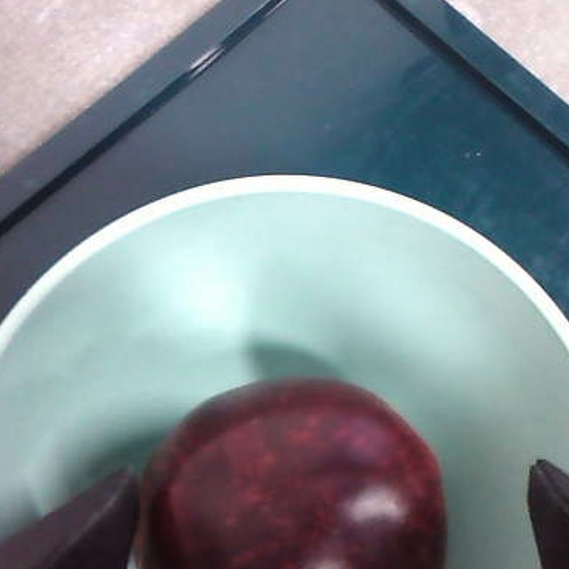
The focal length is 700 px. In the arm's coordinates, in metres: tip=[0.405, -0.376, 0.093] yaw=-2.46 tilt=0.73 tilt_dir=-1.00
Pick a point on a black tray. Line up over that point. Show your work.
Black tray: at (332, 68)
Going straight down, the gripper lands at: (341, 484)
Offset right in the picture ≈ 0.004 m
Offset up in the picture ≈ 0.131 m
Picture right, in the arm's axes = (cos(yaw), sin(yaw)) = (cos(-2.46), sin(-2.46)) = (-0.777, -0.630)
Picture up, in the arm's axes = (-sin(yaw), cos(yaw)) = (0.630, -0.777)
Move = offset right * picture right + offset up * picture up = 0.004 * (-0.777, -0.630) + 0.131 * (0.630, -0.777) = (0.079, -0.104) m
Goal = tip + move = (0.405, -0.376) + (0.079, -0.104) = (0.484, -0.480) m
Distance to move = sqrt(0.079^2 + (-0.104)^2) = 0.131 m
Lined up before the move (within 0.02 m)? 0.131 >= 0.02, so no
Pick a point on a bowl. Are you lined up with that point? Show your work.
Bowl: at (234, 283)
Going straight down, the gripper lands at: (341, 484)
Offset right in the picture ≈ -0.021 m
Offset up in the picture ≈ 0.048 m
Picture right, in the arm's axes = (cos(yaw), sin(yaw)) = (cos(-2.46), sin(-2.46)) = (-0.777, -0.630)
Picture up, in the arm's axes = (-sin(yaw), cos(yaw)) = (0.630, -0.777)
Move = offset right * picture right + offset up * picture up = -0.021 * (-0.777, -0.630) + 0.048 * (0.630, -0.777) = (0.047, -0.024) m
Goal = tip + move = (0.405, -0.376) + (0.047, -0.024) = (0.452, -0.400) m
Distance to move = sqrt(0.047^2 + (-0.024)^2) = 0.053 m
Lined up (within 0.02 m)? 0.053 >= 0.02, so no
